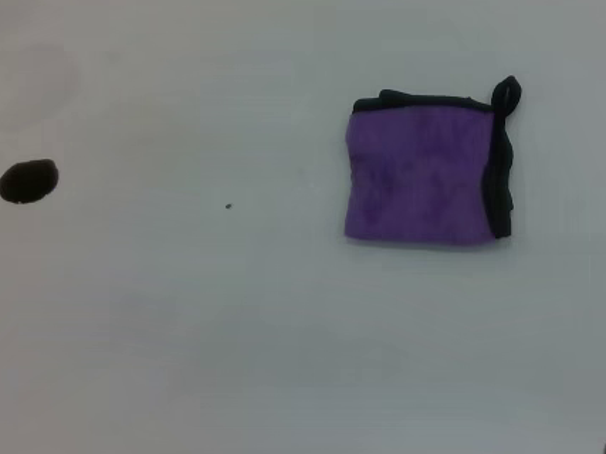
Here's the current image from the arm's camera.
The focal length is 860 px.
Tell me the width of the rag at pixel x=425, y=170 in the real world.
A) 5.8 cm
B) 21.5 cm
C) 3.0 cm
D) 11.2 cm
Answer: D) 11.2 cm
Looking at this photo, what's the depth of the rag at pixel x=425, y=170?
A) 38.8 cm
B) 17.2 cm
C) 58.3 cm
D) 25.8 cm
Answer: C) 58.3 cm
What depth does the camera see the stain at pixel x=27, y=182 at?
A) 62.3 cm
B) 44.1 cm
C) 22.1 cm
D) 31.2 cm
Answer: A) 62.3 cm
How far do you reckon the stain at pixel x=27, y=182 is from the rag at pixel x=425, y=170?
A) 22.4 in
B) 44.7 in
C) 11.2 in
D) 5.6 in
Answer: C) 11.2 in
